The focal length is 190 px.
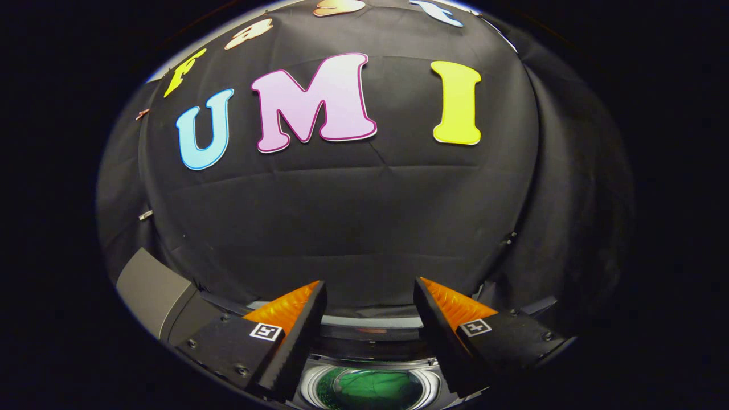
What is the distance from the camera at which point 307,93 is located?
399 mm

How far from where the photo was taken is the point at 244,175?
522mm

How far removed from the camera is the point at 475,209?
1.772 ft

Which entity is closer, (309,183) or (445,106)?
(445,106)

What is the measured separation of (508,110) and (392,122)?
15.77 inches

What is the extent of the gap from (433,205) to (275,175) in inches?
19.64

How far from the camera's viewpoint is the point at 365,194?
0.539 metres

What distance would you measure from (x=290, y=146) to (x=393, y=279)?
63.7 cm

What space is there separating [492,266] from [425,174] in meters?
0.524

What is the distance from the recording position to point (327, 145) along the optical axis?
1.566 feet

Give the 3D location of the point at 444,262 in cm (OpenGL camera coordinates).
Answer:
(27.5, -21.0, -62.7)

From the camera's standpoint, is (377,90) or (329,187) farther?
(329,187)

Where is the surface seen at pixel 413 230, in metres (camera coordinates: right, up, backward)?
(0.140, -0.065, -0.580)

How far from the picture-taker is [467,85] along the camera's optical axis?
14.17 inches

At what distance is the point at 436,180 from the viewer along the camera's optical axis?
1.672 feet

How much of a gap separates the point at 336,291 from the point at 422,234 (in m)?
0.445

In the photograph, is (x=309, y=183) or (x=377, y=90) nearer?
(x=377, y=90)

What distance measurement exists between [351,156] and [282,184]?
9.49 inches

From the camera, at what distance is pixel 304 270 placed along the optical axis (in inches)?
26.32

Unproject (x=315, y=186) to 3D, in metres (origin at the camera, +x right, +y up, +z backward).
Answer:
(-0.162, 0.089, -0.533)

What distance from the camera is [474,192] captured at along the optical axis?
517 millimetres
